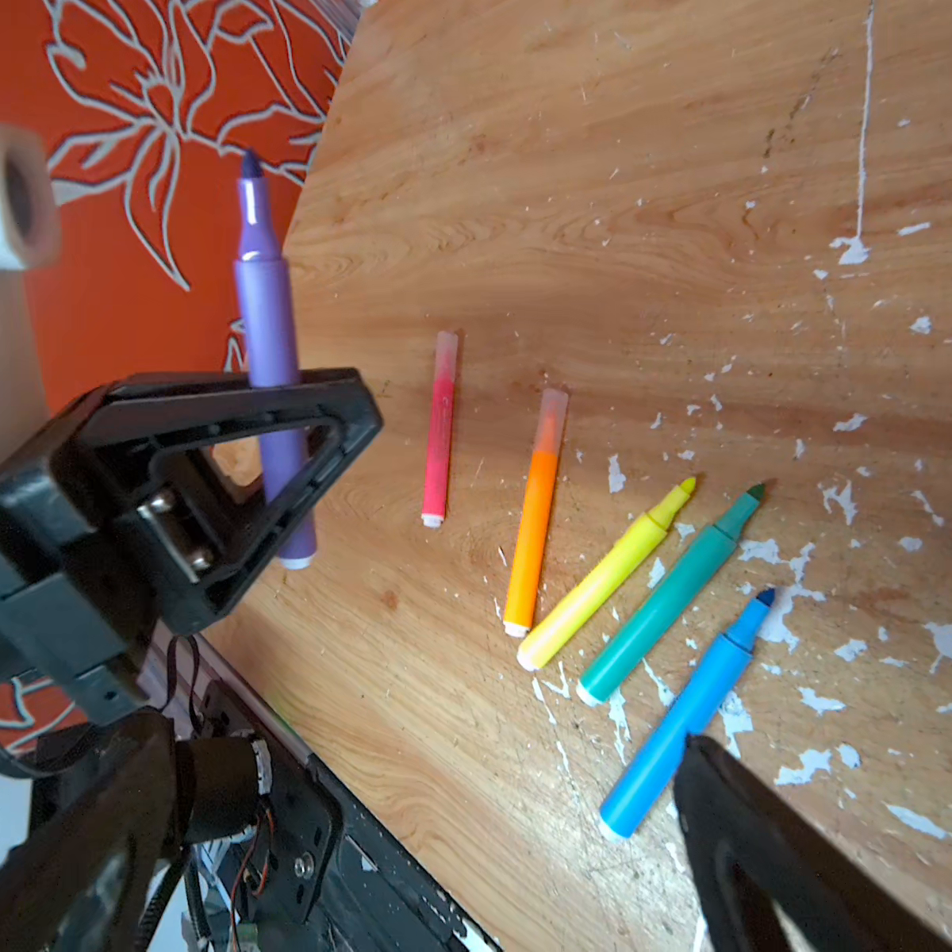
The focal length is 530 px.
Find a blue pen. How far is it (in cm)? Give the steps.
Pixel: (682, 715)
Opposite edges: (609, 833), (774, 590)
Apparent size = √((774 - 609)² + (833 - 590)²) = 294 px
Physical size ≈ 12.1 cm
Depth = focal length · physical size / apparent size = 530 · 12.1 / 294 = 21.8 cm
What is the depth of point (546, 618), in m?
0.281
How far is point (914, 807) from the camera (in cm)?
18.5
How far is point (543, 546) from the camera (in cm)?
30.3
